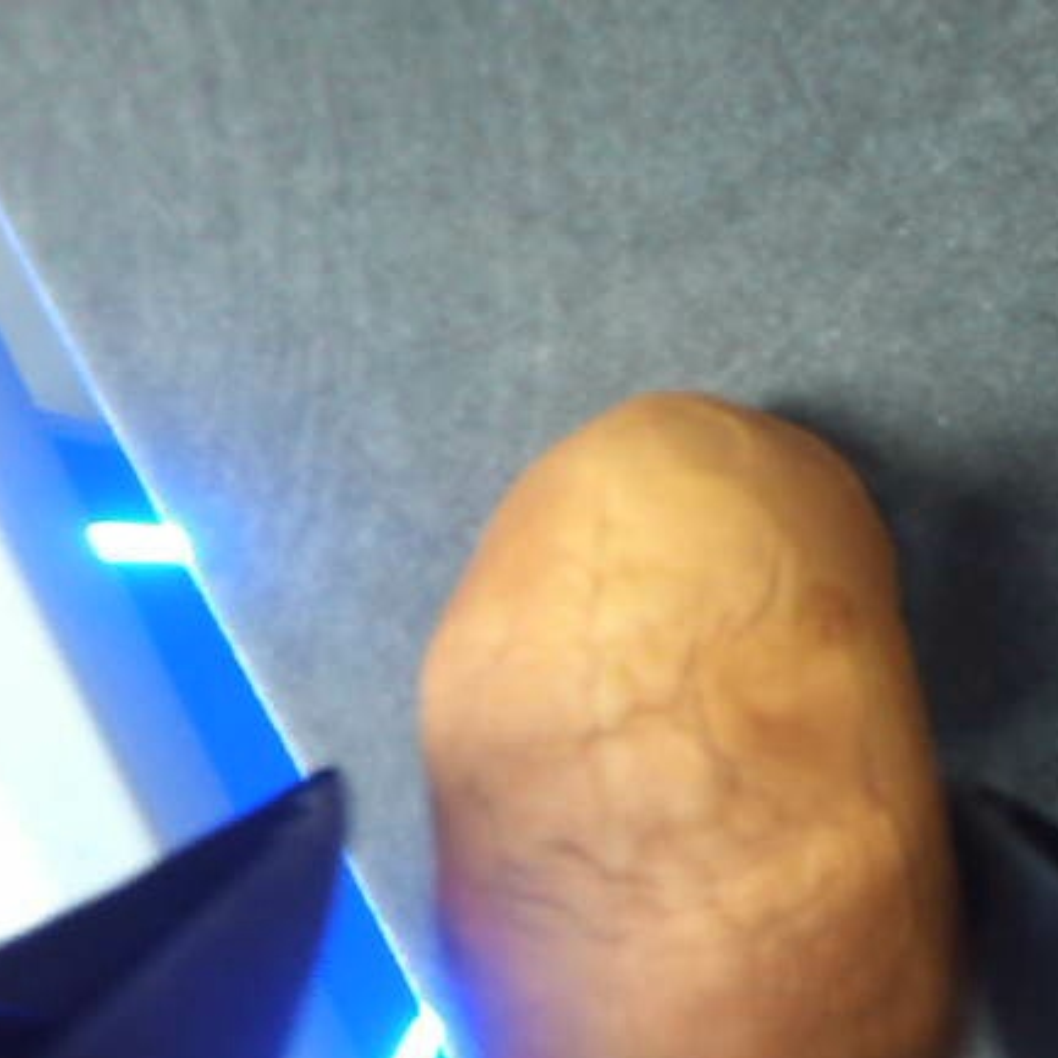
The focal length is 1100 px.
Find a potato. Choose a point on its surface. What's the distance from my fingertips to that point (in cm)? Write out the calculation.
Where the fingertips would meet: pixel (663, 795), depth ≈ 13.4 cm
Potato: pixel (697, 868), depth ≈ 9.5 cm
Ahead = object depth − fingertip depth = 9.5 − 13.4 = -3.9 cm
Right of the fingertips ≈ 0.3 cm
Down from the fingertips ≈ -0.1 cm
Straight-line distance = √(ahead² + right² + down²) = √((-3.9)² + 0.3² + (-0.1)²) = 3.9 cm
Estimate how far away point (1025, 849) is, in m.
0.111
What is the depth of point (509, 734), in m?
0.102
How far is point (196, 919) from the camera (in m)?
0.091
